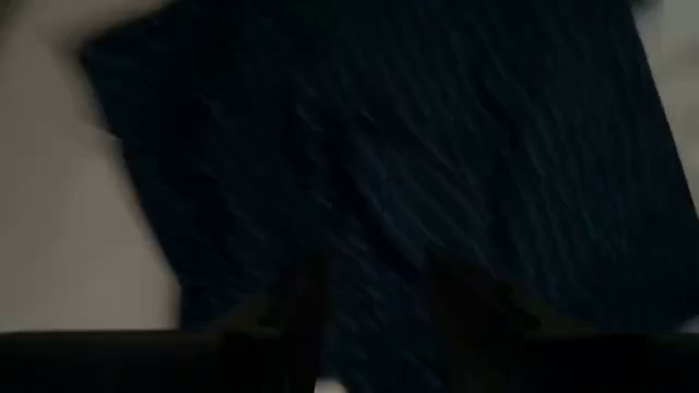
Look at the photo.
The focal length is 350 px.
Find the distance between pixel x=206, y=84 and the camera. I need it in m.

0.234

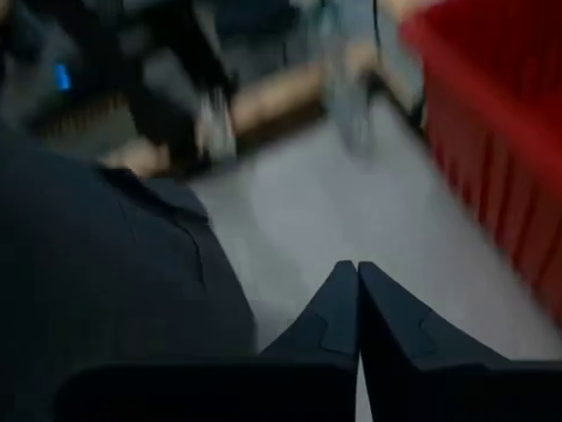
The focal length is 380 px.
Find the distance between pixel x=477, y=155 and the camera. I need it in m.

0.367

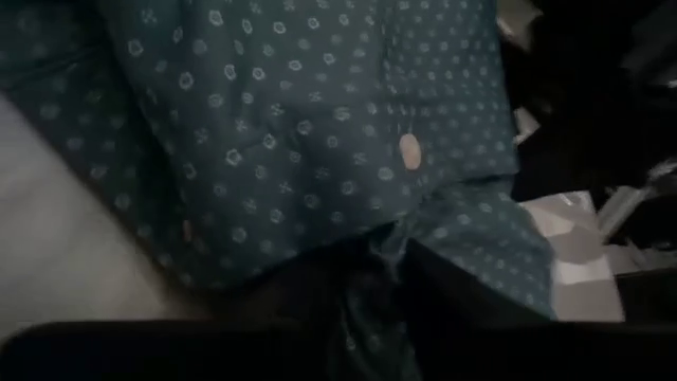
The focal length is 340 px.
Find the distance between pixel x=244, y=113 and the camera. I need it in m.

0.082

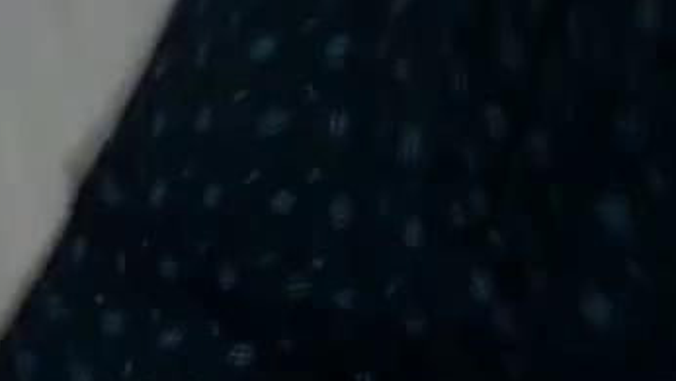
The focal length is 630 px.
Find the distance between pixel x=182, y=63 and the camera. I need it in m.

0.191

